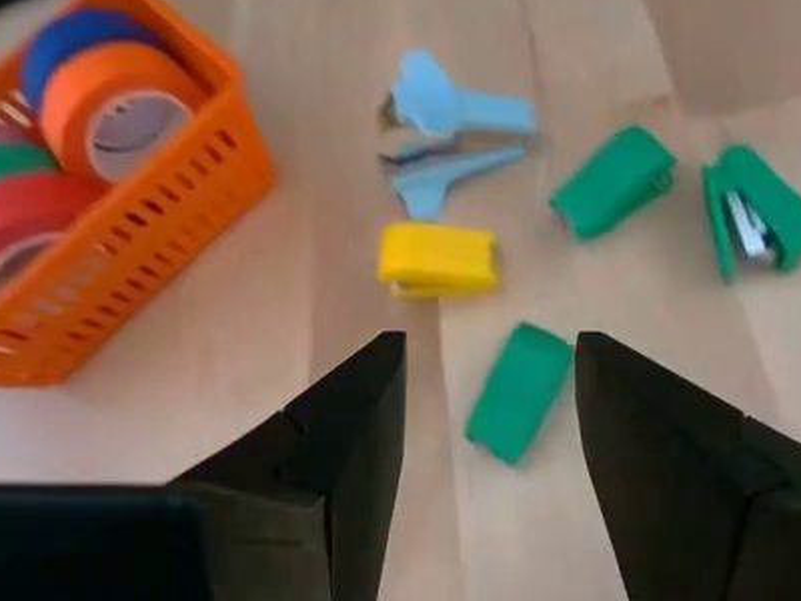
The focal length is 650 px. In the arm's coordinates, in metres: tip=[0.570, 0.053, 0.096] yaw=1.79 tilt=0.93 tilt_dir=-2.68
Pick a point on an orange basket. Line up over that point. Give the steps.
Orange basket: at (163, 231)
Going straight down, the gripper lands at: (563, 474)
Gap right in the image ≈ -0.133 m
Gap up in the image ≈ 0.087 m
Image right, in the arm's axes = (cos(yaw), sin(yaw)) = (cos(1.79), sin(1.79)) = (-0.217, 0.976)
Image up, in the arm's axes = (-sin(yaw), cos(yaw)) = (-0.976, -0.217)
Move = gap right × image right + gap up × image up = -0.133 × (-0.217, 0.976) + 0.087 × (-0.976, -0.217) = (-0.056, -0.149) m
Target = tip + move = (0.570, 0.053) + (-0.056, -0.149) = (0.514, -0.096) m
Length of the move = √((-0.056)² + (-0.149)²) = 0.159 m
Lined up before the move (within 0.02 m)? 0.159 ≥ 0.02, so no
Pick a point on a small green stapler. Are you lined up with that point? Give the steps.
Small green stapler: at (519, 391)
Going straight down, the gripper lands at: (563, 474)
Gap right in the image ≈ -0.008 m
Gap up in the image ≈ 0.018 m
Image right, in the arm's axes = (cos(yaw), sin(yaw)) = (cos(1.79), sin(1.79)) = (-0.217, 0.976)
Image up, in the arm's axes = (-sin(yaw), cos(yaw)) = (-0.976, -0.217)
Move = gap right × image right + gap up × image up = -0.008 × (-0.217, 0.976) + 0.018 × (-0.976, -0.217) = (-0.016, -0.012) m
Target = tip + move = (0.570, 0.053) + (-0.016, -0.012) = (0.554, 0.041) m
Length of the move = √((-0.016)² + (-0.012)²) = 0.02000 m
Lined up (within 0.02 m)? 0.02000 ≥ 0.02, so no
